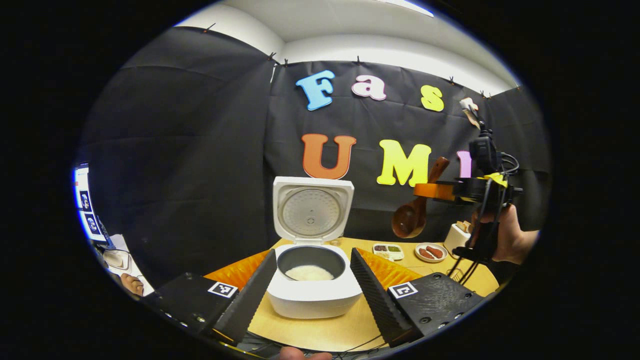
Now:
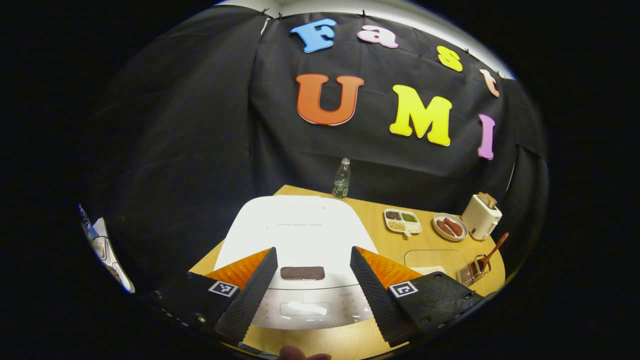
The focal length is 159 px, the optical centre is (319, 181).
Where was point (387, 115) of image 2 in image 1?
[374, 169]
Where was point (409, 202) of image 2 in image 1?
[394, 238]
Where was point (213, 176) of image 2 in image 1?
[233, 217]
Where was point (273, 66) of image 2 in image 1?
[282, 125]
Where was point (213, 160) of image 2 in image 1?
[233, 204]
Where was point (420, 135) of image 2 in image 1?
[402, 182]
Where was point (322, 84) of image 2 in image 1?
[322, 144]
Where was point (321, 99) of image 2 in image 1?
[322, 158]
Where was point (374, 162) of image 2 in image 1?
[365, 208]
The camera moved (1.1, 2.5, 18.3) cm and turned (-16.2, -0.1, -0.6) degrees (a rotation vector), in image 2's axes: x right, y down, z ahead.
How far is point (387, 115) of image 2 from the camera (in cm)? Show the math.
Same point in image 1: (374, 169)
Lens distortion: too large to triangulate
Depth by eye ≈ 58.5 cm
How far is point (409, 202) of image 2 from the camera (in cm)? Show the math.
Same point in image 1: (394, 238)
Lens distortion: too large to triangulate
Depth by eye ≈ 70.1 cm
